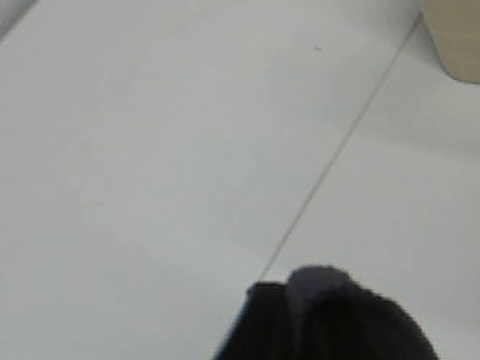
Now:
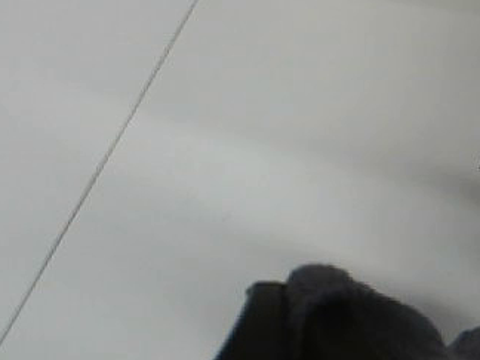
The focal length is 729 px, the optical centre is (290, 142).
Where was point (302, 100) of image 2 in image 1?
[435, 261]
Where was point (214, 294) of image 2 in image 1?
out of view
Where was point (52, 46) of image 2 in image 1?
[199, 196]
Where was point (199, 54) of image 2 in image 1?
[334, 209]
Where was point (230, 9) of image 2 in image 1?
[365, 168]
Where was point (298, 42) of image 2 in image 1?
[431, 203]
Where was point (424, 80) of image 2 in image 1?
out of view
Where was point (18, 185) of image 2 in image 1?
[158, 327]
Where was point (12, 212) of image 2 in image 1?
[151, 353]
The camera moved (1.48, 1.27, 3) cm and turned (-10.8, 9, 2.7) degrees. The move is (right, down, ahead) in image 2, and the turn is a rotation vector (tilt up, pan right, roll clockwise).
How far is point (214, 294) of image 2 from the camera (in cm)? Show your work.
Match in image 1: out of view, so can't triangulate
Estimated depth ≈ 54.4 cm
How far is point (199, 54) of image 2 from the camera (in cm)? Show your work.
Match in image 1: (334, 209)
Lens distortion: small
Corrected for the turn = (334, 209) rotated by (10.8, -9, -2.7) degrees = (219, 72)
Disparity in x = 219 - 199 = 20 px
Pixels from centre = 219 - 290 = -71 px
Depth = (focal length * move right - pixels from centre * move ahead) / disparity = (729 * 1.48 - (-71) * 3) / 20 = (1078.92 - (-213)) / 20 = 1291.92 / 20 = 64.6 cm
